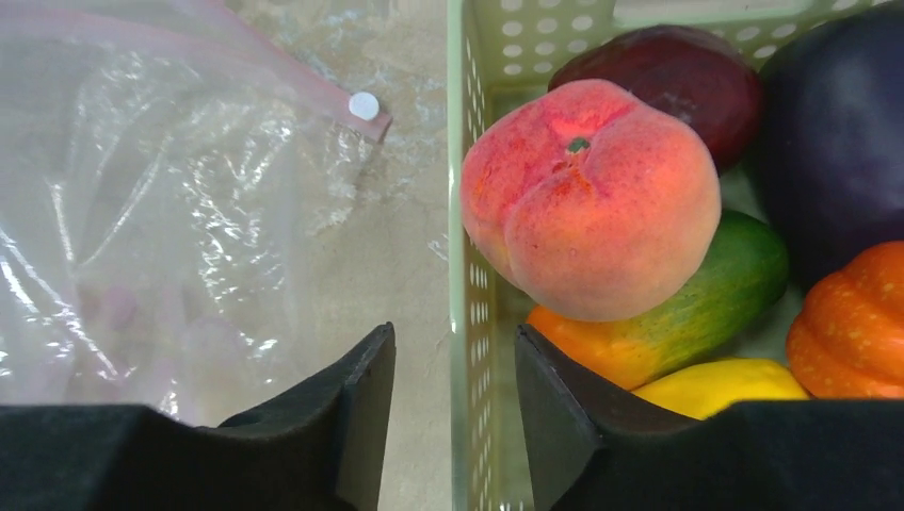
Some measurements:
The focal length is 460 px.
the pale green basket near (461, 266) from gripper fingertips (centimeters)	3
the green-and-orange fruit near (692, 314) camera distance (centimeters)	17
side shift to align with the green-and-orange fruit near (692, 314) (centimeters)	9 right
